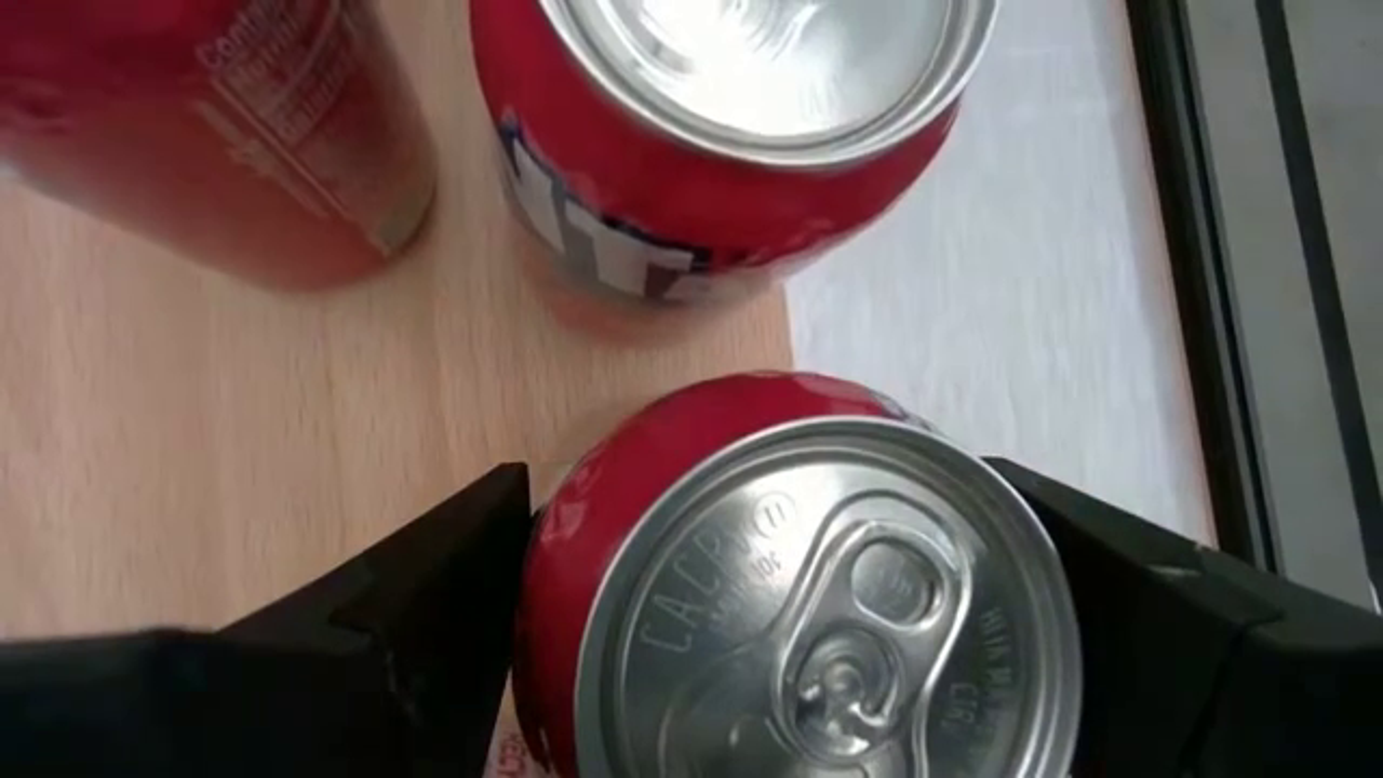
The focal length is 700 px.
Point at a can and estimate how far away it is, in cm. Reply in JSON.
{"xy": [800, 614], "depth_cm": 6.2}
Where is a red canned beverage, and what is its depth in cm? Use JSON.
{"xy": [722, 128], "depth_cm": 7.3}
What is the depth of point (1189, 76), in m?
0.389
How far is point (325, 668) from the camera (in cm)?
5.4
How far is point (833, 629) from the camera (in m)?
0.062
